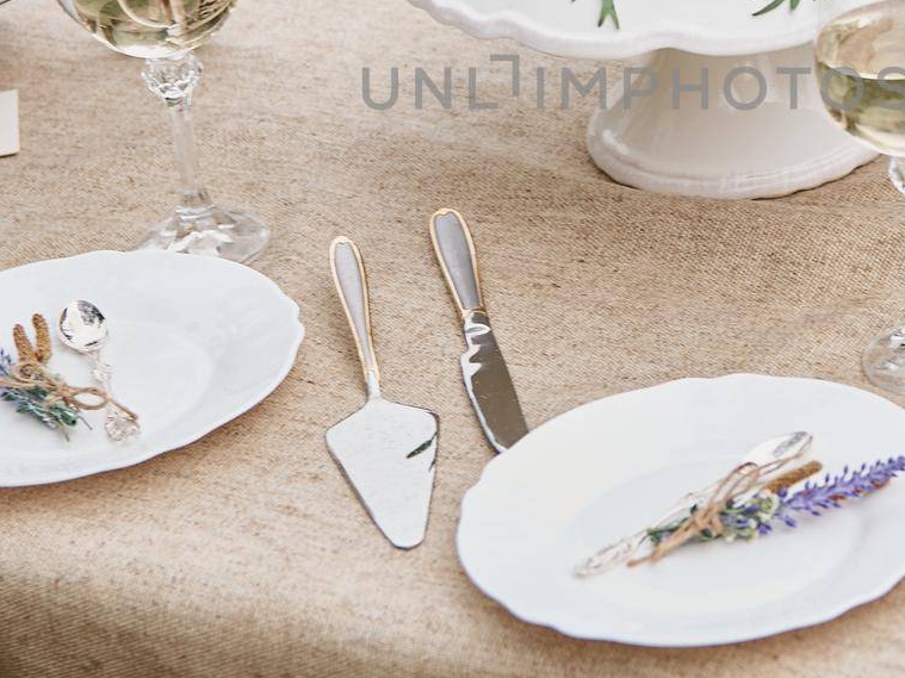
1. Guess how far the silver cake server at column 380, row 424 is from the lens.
The camera depth at the silver cake server at column 380, row 424 is 1.22 m.
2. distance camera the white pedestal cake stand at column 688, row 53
The white pedestal cake stand at column 688, row 53 has a depth from the camera of 1.33 m.
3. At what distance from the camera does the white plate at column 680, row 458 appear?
Measured from the camera, the white plate at column 680, row 458 is 1.16 m away.
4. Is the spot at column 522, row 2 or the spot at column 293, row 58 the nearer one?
Between the spot at column 522, row 2 and the spot at column 293, row 58, the one more in the foreground is the spot at column 522, row 2.
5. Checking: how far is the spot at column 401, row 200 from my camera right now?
The spot at column 401, row 200 sits 1.39 m from the camera.
